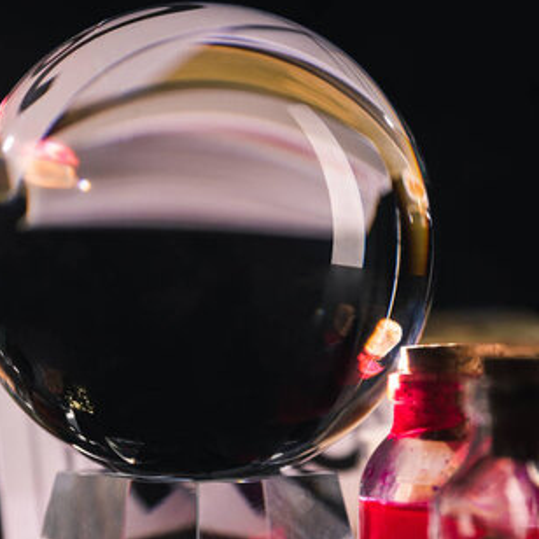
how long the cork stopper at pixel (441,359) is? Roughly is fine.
That's around 22 millimeters.
